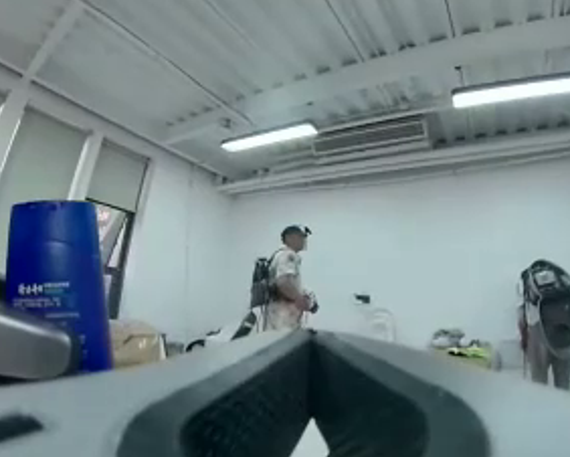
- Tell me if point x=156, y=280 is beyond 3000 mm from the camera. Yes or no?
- Yes.
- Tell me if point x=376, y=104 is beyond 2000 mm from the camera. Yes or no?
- Yes.
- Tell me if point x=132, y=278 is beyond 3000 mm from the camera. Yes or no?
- Yes.
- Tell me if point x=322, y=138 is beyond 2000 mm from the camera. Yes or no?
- Yes.
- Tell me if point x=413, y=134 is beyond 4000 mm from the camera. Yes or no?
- No.
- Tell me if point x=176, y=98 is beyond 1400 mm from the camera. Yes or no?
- Yes.
